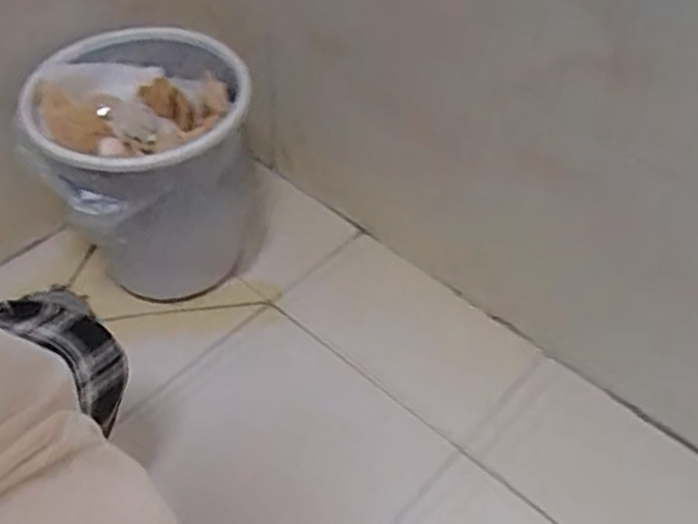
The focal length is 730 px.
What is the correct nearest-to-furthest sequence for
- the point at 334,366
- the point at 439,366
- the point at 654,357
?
the point at 654,357
the point at 334,366
the point at 439,366

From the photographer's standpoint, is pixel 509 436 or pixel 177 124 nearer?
pixel 177 124

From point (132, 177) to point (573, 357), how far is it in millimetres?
550

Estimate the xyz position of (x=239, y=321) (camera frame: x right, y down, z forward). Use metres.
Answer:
(-0.140, 0.076, 0.928)

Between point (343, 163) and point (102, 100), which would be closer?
point (102, 100)

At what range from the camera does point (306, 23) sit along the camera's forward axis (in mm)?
871

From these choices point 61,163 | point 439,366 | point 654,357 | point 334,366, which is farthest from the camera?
point 439,366

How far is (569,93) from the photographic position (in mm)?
672

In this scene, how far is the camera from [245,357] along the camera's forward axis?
2.930ft

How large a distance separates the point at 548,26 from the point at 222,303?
53.4 centimetres

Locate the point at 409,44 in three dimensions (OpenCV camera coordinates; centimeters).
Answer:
(6.5, -23.1, 77.6)

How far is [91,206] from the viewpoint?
0.753m

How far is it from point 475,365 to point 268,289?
289 millimetres

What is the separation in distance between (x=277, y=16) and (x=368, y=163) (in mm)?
220

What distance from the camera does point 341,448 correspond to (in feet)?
2.746

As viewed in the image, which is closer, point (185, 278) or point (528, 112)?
point (528, 112)

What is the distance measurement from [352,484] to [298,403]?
0.373ft

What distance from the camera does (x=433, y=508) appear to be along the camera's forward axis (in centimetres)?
78.9

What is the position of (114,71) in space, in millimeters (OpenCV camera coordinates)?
(-266, -215, 819)

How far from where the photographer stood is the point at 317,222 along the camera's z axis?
42.23 inches

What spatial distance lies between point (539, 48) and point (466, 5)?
0.078 m

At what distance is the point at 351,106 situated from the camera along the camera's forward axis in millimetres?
926

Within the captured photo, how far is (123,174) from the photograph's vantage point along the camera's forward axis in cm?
70.2
